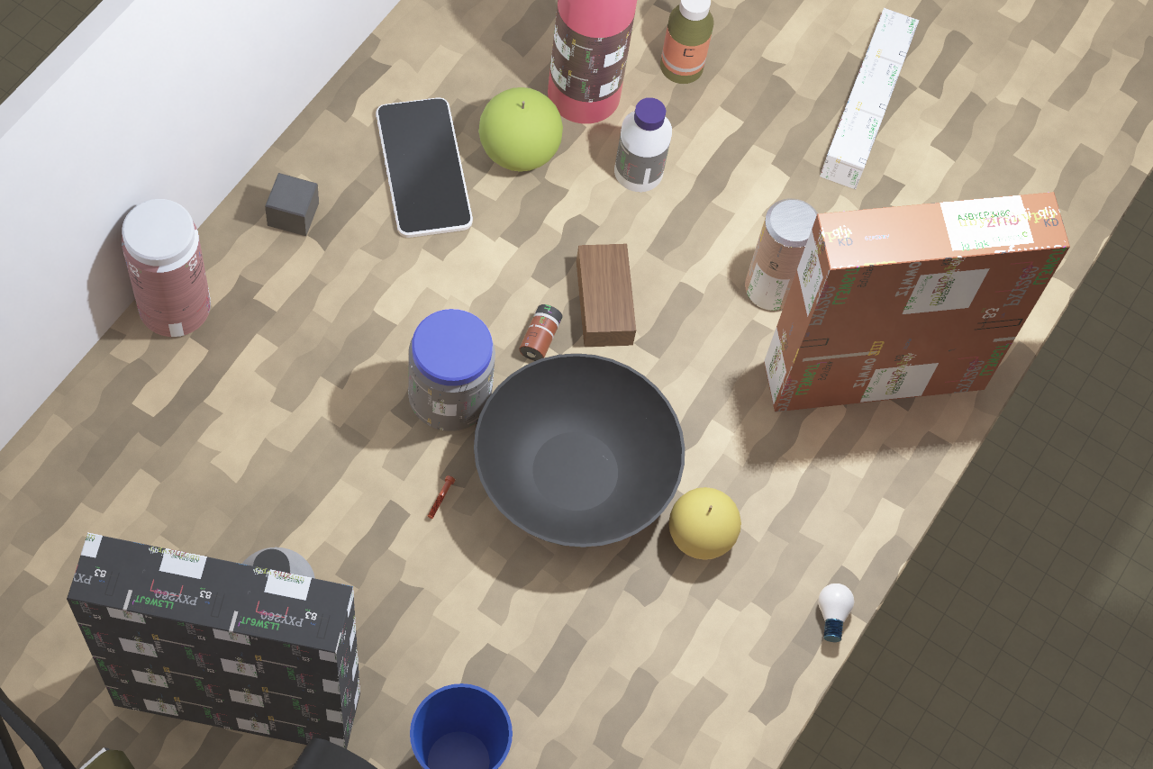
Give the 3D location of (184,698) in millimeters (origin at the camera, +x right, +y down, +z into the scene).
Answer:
(-332, 266, 1694)

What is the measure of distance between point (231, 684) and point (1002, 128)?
1.006 meters

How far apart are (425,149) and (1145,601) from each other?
128.2 centimetres

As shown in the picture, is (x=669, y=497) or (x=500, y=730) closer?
(x=500, y=730)

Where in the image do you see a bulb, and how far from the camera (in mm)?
(835,610), 1819 mm

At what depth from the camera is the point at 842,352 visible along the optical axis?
183.2 cm

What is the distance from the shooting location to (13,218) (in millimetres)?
1632

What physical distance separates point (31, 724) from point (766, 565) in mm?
673

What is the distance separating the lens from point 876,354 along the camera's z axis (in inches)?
72.73

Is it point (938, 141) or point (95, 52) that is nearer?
point (95, 52)

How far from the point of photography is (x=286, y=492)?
1.858m

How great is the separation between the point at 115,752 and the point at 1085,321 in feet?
5.810

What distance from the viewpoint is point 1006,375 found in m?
1.971

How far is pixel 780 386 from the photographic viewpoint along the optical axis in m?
1.898

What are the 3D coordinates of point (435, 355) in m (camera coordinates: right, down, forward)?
(-0.127, -0.026, 1.809)

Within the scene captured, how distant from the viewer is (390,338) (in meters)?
1.936

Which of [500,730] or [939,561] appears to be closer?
[500,730]

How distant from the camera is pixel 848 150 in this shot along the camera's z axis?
2.020m
